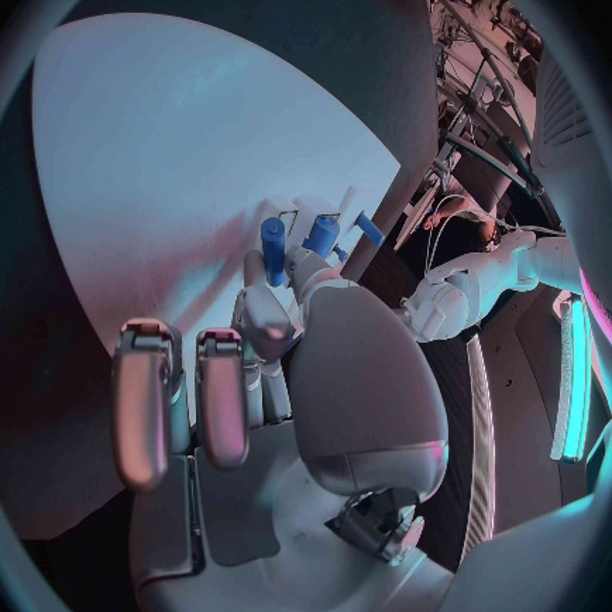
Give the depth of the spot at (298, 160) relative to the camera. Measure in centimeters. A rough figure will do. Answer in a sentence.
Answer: The spot at (298, 160) sits 11 cm from the camera.
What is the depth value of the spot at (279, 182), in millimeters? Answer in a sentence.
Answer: The z-distance from the camera to the spot at (279, 182) is 112 mm.
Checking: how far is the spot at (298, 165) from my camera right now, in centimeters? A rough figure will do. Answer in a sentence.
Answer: Measured from the camera, the spot at (298, 165) is 11 cm away.
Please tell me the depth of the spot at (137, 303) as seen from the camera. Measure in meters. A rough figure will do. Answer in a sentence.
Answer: The depth of the spot at (137, 303) is 0.08 m.
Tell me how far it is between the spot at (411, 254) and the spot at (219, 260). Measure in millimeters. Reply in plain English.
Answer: Straight-line distance, the spot at (411, 254) to the spot at (219, 260): 2528 mm.
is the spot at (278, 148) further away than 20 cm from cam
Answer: No
